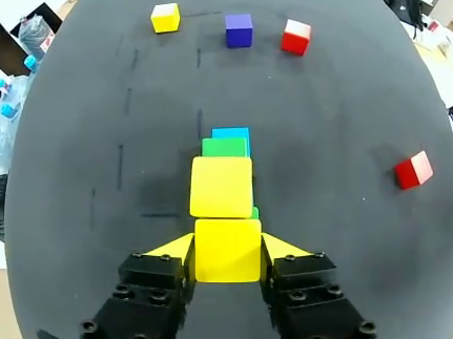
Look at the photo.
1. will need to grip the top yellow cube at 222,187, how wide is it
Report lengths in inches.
1.2 in
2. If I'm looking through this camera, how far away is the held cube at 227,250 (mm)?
98 mm
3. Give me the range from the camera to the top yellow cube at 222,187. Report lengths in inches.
4.2 in
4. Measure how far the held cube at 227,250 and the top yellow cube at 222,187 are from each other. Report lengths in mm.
31 mm
